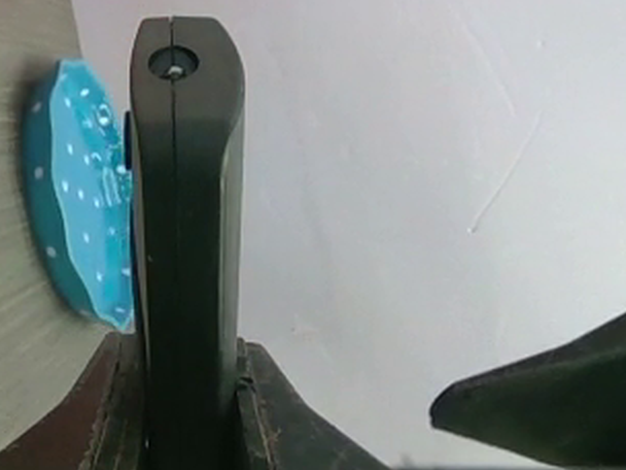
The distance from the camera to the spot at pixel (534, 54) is 0.72 metres.
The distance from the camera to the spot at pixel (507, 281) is 0.75 metres.
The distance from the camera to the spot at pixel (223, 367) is 0.10 metres.
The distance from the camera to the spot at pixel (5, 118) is 0.48 metres.
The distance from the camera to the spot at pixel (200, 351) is 0.10 metres.
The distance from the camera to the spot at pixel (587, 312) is 0.75 metres.
